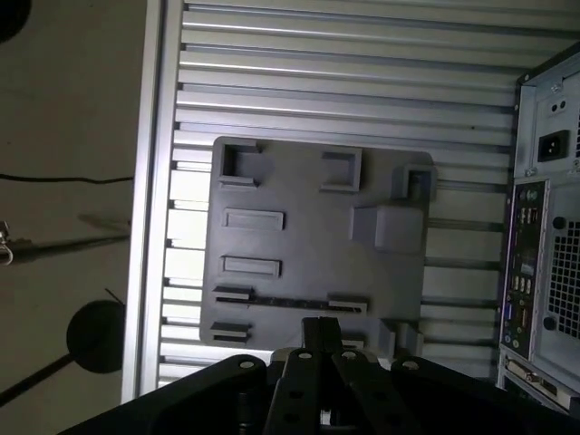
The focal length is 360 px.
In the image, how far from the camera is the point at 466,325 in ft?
1.182

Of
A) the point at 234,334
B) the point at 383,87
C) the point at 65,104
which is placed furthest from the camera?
the point at 65,104

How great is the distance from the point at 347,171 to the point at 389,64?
11.6cm

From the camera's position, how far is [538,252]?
0.303 m

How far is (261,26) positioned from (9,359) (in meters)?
1.394

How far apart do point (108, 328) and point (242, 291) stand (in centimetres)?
101.6

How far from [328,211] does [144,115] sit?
0.208 meters

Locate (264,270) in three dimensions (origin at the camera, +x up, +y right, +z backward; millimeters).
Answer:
(-47, -25, -345)

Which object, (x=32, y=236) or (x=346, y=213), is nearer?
(x=346, y=213)

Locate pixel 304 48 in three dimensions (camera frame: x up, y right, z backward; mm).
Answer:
(172, 13, -355)

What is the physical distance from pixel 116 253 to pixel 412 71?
109.9cm

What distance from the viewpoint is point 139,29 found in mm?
1168

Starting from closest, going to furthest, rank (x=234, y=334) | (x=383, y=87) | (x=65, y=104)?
(x=234, y=334) < (x=383, y=87) < (x=65, y=104)

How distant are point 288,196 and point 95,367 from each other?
113.3 centimetres

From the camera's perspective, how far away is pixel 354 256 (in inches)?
13.85

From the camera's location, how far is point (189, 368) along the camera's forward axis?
363mm

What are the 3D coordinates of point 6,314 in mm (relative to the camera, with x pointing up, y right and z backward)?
(-311, -944, -1178)

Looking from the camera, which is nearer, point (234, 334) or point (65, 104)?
point (234, 334)

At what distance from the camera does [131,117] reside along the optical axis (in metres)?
1.165

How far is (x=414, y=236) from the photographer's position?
21.5 centimetres

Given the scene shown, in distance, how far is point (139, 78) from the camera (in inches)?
45.93

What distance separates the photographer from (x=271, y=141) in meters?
0.351

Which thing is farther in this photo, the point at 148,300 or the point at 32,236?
the point at 32,236
